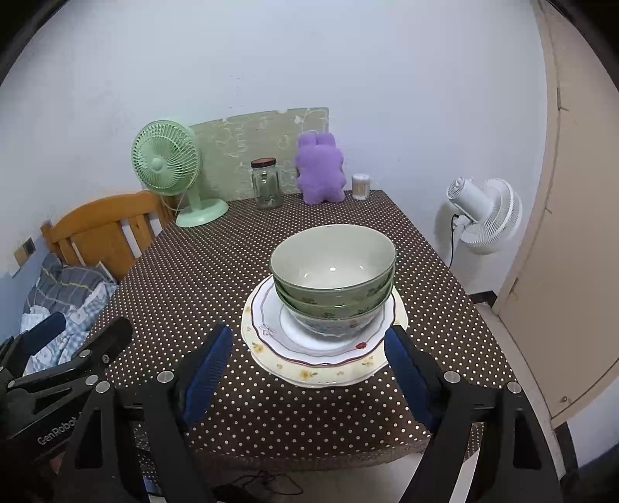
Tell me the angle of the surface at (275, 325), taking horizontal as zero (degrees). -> 48
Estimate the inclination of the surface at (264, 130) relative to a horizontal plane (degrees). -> 90
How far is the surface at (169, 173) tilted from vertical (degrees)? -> 12
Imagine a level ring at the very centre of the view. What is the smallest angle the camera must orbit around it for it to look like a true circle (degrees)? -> 57
